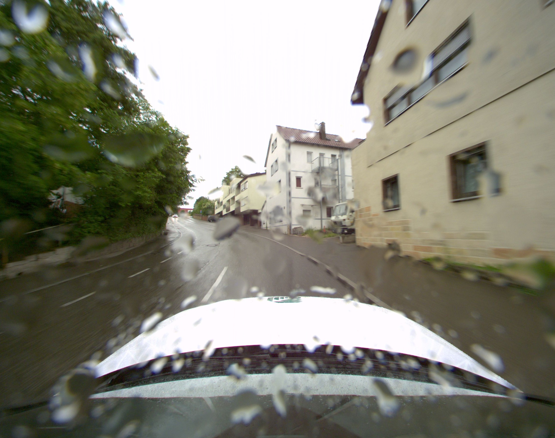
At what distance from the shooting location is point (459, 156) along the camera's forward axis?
17.3ft

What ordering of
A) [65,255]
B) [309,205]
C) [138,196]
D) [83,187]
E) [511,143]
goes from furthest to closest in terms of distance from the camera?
[309,205] > [138,196] > [65,255] > [83,187] > [511,143]

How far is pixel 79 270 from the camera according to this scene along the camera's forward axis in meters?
6.64

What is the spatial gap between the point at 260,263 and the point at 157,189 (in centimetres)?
1007

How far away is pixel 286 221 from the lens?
19453mm

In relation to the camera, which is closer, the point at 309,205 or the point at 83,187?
the point at 83,187

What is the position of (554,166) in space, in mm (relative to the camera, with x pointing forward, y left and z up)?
(3660, -4811, 886)

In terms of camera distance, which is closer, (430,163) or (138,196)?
(430,163)

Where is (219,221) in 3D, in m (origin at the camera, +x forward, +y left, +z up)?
(50.66, 15.18, -0.97)

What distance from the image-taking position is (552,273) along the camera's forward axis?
356cm

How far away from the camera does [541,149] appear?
150 inches

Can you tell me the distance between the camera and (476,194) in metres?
4.98

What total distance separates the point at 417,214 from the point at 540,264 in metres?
2.89

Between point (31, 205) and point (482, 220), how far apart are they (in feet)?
50.6

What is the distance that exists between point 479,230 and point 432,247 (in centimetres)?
128

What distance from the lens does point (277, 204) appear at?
22.1 m

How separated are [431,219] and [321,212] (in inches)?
570

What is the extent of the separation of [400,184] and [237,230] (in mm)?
22955

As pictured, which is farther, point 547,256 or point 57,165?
point 57,165

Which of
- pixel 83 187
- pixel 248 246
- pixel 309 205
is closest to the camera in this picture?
pixel 83 187

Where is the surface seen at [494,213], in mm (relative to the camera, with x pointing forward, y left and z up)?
(4517, -4643, 87)

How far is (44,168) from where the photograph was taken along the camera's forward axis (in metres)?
5.61

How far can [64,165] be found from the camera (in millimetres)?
5874
